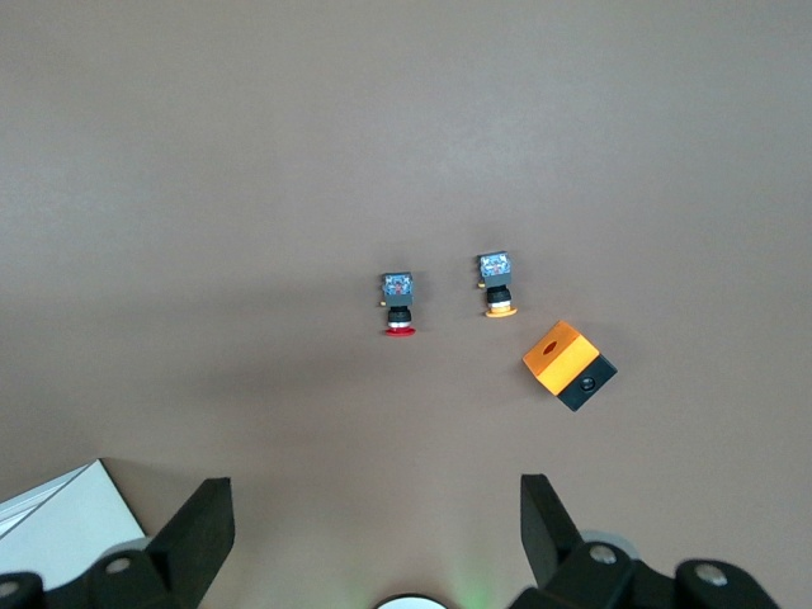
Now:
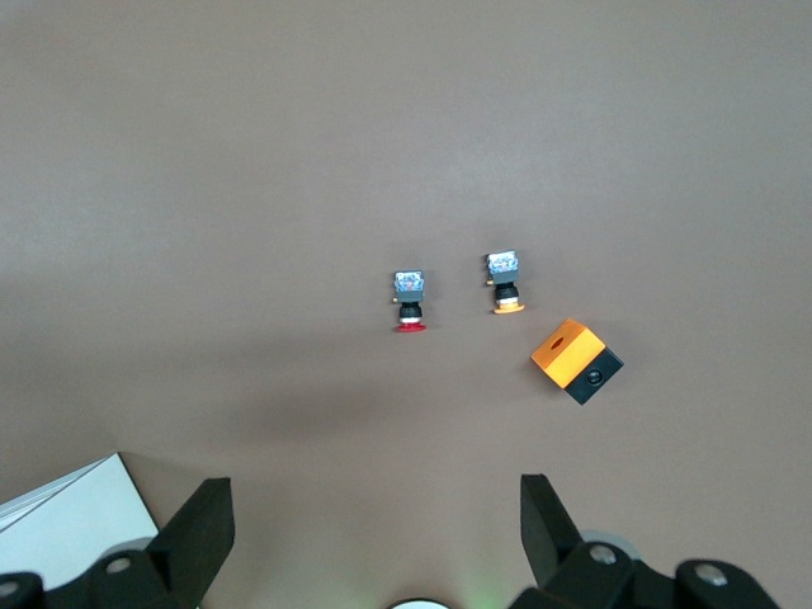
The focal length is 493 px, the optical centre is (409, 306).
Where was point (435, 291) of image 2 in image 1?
[425, 293]
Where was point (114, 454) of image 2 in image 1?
[96, 461]
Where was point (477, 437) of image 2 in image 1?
[468, 439]
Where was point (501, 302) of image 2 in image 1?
[493, 306]
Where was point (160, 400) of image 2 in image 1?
[142, 406]
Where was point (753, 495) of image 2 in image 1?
[742, 493]
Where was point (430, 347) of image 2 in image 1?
[420, 350]
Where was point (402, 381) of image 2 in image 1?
[392, 384]
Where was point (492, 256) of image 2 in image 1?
[484, 258]
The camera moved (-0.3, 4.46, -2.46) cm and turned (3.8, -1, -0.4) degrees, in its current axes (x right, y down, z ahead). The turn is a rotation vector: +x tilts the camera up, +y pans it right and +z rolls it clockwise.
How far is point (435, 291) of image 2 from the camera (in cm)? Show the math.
Match in image 1: (425, 293)
Lens distortion: small
Without the rotation = (425, 293) rotated by (-3.8, 1, 0.4) degrees = (434, 326)
Disparity in y = 326 - 291 = 35 px
Pixels from centre = 326 - 306 = 20 px
Depth = (focal length · move down - pixels from centre · move ahead) / disparity = (493 · 4.46 - 20 · (-2.46)) / 35 = (2198.78 - (-49.2)) / 35 = 2247.98 / 35 = 64.2 cm
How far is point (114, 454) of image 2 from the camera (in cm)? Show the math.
Match in image 1: (96, 461)
Lens distortion: small
Without the rotation = (96, 461) rotated by (-3.8, 1, 0.4) degrees = (100, 494)
Disparity in y = 494 - 454 = 40 px
Pixels from centre = 494 - 306 = 188 px
Depth = (focal length · move down - pixels from centre · move ahead) / disparity = (493 · 4.46 - 188 · (-2.46)) / 40 = (2198.78 - (-462.48)) / 40 = 2661.26 / 40 = 66.5 cm
